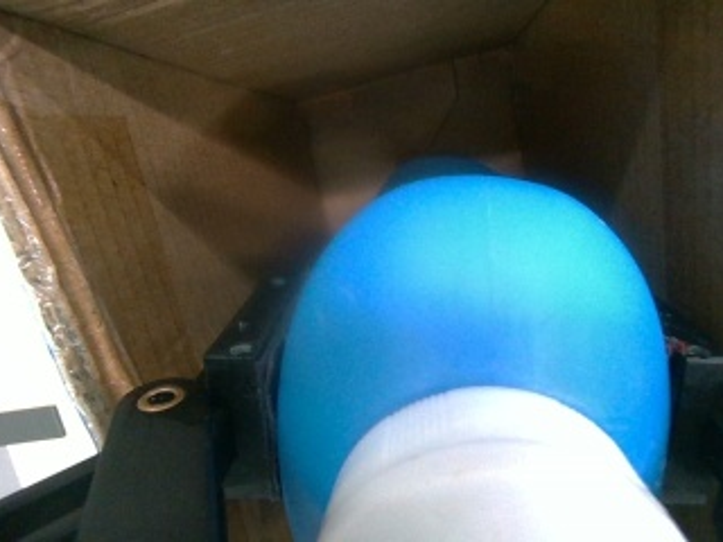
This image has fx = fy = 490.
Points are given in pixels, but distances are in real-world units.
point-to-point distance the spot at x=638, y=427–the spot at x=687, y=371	1.4 cm.
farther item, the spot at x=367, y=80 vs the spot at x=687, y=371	The spot at x=367, y=80.
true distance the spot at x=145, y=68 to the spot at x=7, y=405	28.2 cm.
